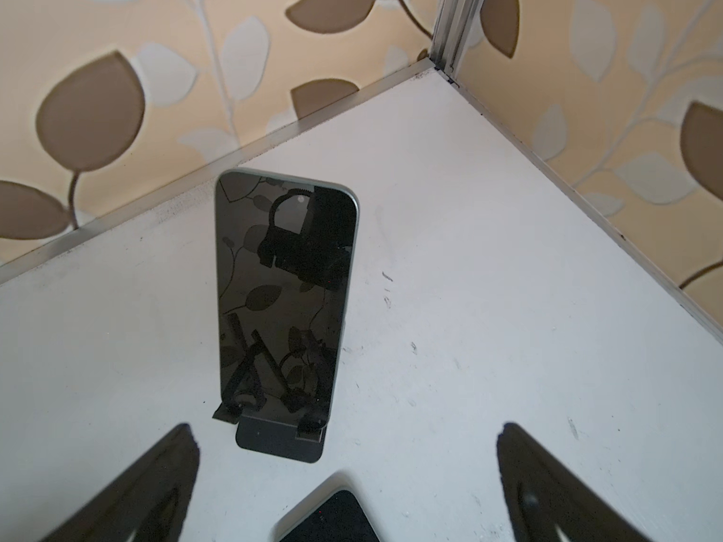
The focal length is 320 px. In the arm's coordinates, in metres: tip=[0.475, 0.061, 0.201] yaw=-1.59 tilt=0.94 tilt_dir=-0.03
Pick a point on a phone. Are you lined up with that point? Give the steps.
Phone: pixel (335, 529)
Where the gripper would land if lowered vertically: (343, 435)
Gap right in the image ≈ -0.006 m
Gap up in the image ≈ -0.057 m
Image right, in the arm's axes = (cos(yaw), sin(yaw)) = (cos(-1.59), sin(-1.59)) = (-0.019, -1.000)
Image up, in the arm's axes = (-sin(yaw), cos(yaw)) = (1.000, -0.019)
Move = gap right * image right + gap up * image up = -0.006 * (-0.019, -1.000) + (-0.057) * (1.000, -0.019) = (-0.057, 0.007) m
New position = tip + move = (0.475, 0.061) + (-0.057, 0.007) = (0.418, 0.068) m
Length of the move = sqrt((-0.057)^2 + 0.007^2) = 0.057 m
Lined up (within 0.02 m)? 0.057 >= 0.02, so no
